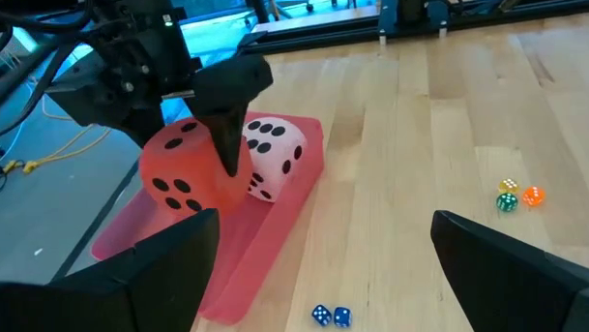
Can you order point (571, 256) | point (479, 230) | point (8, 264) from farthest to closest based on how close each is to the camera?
1. point (8, 264)
2. point (571, 256)
3. point (479, 230)

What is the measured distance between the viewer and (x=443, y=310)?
0.786 ft

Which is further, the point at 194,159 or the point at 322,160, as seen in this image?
the point at 322,160

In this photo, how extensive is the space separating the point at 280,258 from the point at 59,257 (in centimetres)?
149.9

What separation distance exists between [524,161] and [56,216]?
6.306 ft

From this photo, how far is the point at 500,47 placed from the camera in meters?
0.426

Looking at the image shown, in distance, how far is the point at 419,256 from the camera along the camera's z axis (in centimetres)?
27.4

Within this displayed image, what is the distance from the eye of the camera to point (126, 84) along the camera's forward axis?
0.726ft

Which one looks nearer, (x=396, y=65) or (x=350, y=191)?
(x=350, y=191)

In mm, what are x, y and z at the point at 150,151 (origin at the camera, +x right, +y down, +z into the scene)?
(-122, -12, 263)

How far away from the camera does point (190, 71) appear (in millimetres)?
242

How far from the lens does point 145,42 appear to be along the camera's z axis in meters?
0.217

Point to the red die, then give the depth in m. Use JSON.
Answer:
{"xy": [188, 173], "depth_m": 0.255}

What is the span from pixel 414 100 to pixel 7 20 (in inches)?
15.67

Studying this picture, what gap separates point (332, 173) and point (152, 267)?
0.310 metres

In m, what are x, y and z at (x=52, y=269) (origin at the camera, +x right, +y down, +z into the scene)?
(-1.038, 0.444, 1.321)

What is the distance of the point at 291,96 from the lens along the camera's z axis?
19.46 inches

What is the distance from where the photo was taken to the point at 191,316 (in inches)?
3.37
